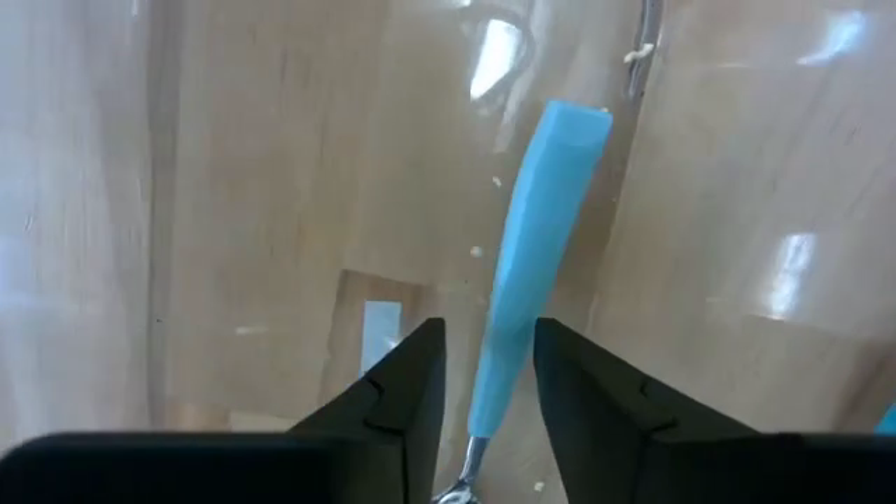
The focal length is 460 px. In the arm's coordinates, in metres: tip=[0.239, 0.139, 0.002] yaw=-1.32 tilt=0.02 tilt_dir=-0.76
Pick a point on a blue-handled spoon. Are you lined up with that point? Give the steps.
Blue-handled spoon: at (531, 252)
Where the gripper would land: (492, 328)
Offset right in the image ≈ 0.008 m
Offset up in the image ≈ 0.021 m
Image right, in the arm's axes = (cos(yaw), sin(yaw)) = (cos(-1.32), sin(-1.32)) = (0.248, -0.969)
Image up, in the arm's axes = (-sin(yaw), cos(yaw)) = (0.969, 0.248)
Move = offset right · image right + offset up · image up = 0.008 · (0.248, -0.969) + 0.021 · (0.969, 0.248) = (0.022, -0.003) m
Goal = tip + move = (0.239, 0.139) + (0.022, -0.003) = (0.261, 0.136) m
Length of the move = √(0.022² + (-0.003)²) = 0.022 m
Lined up (within 0.02 m)? 0.022 ≥ 0.02, so no
